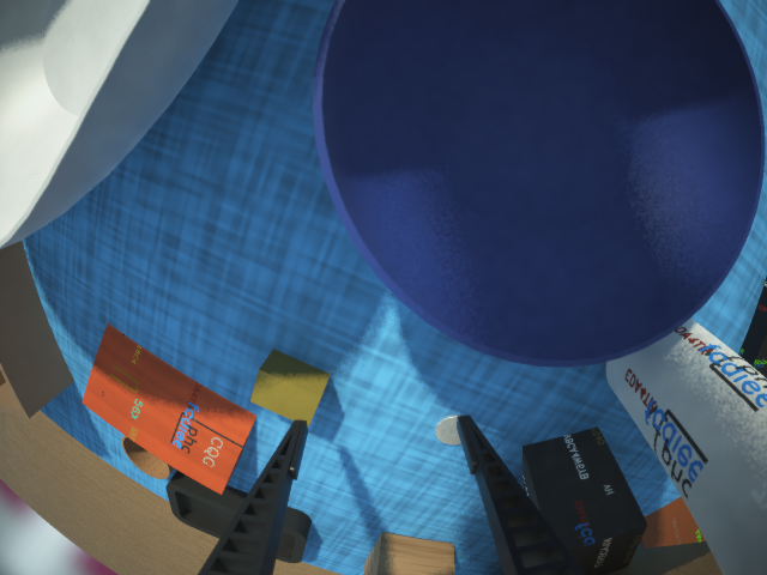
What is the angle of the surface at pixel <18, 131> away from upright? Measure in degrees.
About 45°

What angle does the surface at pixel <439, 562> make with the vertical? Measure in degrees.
About 0°

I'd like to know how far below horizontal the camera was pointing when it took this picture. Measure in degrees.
About 69°

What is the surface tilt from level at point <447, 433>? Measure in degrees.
About 0°

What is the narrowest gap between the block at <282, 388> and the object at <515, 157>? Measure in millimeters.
About 74 millimeters

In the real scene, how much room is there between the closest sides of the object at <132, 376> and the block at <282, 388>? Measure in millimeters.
About 27 millimeters

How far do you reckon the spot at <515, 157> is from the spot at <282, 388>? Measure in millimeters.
About 136 millimeters

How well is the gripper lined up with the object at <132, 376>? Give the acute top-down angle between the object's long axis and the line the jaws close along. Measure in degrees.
About 28°

